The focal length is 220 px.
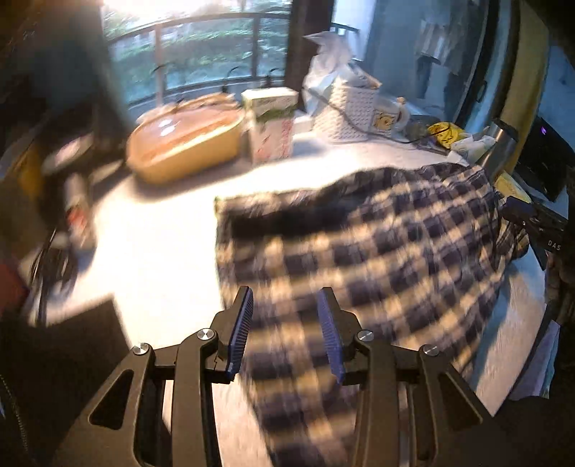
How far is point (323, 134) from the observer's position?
35.6 cm

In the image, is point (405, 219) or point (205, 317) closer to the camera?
point (205, 317)

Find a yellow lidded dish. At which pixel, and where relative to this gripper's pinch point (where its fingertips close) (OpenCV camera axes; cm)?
[183, 144], offset (-11.8, -14.1, 8.6)

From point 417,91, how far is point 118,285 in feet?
7.33

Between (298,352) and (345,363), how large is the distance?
77 millimetres

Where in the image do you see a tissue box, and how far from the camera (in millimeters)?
[270, 122], 261 millimeters

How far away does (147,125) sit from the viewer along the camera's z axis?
216mm

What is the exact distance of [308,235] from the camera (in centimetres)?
19.6

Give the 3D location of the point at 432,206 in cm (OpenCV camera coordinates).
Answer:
(18.0, -3.9, 23.0)

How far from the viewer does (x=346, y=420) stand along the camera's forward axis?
104 mm

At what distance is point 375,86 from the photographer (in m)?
0.29

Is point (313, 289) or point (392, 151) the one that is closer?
point (313, 289)

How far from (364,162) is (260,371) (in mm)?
301

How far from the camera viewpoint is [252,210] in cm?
19.8

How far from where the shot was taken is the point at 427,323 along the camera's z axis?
14.9cm

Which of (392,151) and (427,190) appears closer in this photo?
(427,190)

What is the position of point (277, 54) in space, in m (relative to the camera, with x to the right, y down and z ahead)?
(-0.088, -1.598, 1.434)

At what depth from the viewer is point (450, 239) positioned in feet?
0.67

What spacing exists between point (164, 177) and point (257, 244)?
164 mm

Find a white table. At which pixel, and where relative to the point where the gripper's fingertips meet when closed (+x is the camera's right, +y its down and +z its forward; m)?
(155, 252), offset (-0.123, -0.021, 0.049)
